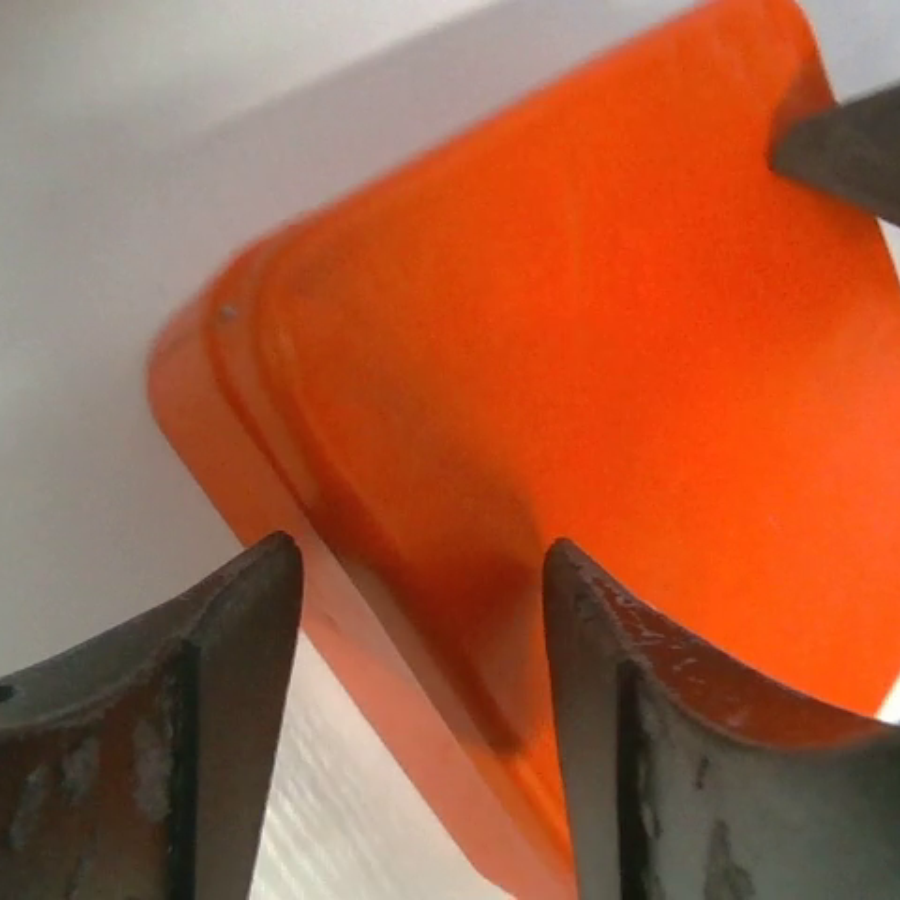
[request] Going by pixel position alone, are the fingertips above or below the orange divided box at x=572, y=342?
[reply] Below.
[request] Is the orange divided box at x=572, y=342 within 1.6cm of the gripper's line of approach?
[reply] No.
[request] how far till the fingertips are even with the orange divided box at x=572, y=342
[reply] 1.4in.
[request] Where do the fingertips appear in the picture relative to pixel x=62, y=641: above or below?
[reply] Above.
